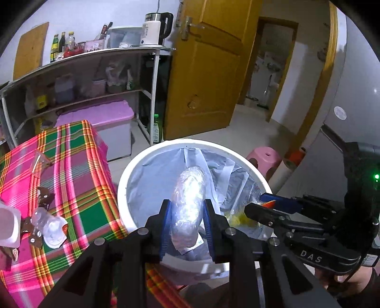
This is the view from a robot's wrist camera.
**What's the range from the camera to pixel (175, 113)?**
40.9 inches

**Can you estimate how far the pale translucent bag located at (188, 205) is from the pink plastic stool located at (265, 157)?**
40.3 inches

**what depth is pixel (103, 87) at**
32.0 inches

**If you measured straight from pixel (175, 113) to pixel (254, 281) with a ruler, what would you get?**
43.1 inches

**Is the pink plastic stool located at (265, 157) at less than 20 inches from the camera?**
nope

**9 inches — is the pale translucent bag located at (188, 205) closer than that to the camera?**
yep

**Between pixel (254, 281) and pixel (187, 163), what's closest to the camera?**
pixel (254, 281)

